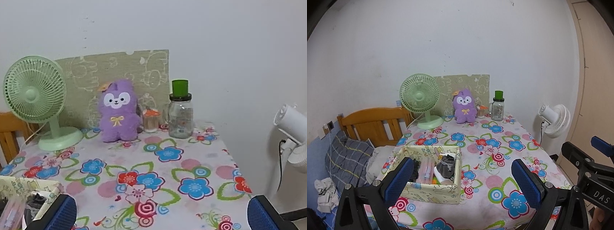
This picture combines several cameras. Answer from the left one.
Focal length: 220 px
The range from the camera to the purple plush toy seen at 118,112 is 71.9 cm.
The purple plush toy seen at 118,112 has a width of 12.6 cm.
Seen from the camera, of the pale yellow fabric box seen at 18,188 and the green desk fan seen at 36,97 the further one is the green desk fan.
